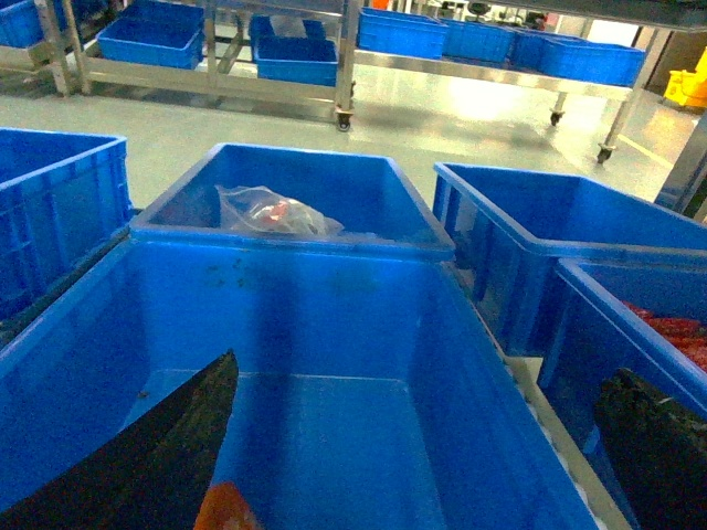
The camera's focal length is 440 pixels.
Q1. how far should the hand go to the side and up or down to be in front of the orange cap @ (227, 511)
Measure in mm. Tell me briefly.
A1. Correction is 114 millimetres to the left and 259 millimetres down.

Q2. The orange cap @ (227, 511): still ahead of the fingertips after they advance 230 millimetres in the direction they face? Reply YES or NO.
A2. NO

